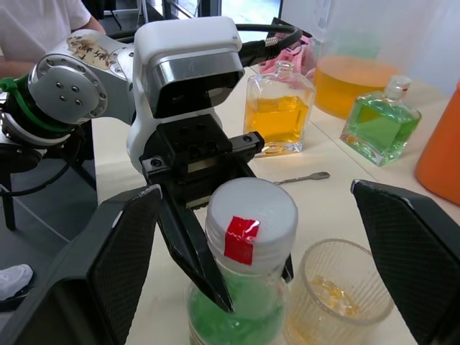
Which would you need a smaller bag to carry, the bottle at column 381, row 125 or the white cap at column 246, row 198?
the white cap
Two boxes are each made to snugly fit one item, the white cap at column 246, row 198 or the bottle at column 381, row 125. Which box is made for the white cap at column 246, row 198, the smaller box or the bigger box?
the smaller box
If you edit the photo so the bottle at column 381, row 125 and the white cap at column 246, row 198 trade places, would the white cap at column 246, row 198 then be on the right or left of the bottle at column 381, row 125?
right
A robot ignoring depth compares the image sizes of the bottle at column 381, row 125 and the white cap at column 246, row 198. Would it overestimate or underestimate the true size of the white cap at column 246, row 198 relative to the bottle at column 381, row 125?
overestimate
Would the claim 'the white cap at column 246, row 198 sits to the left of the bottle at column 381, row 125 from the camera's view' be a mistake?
no
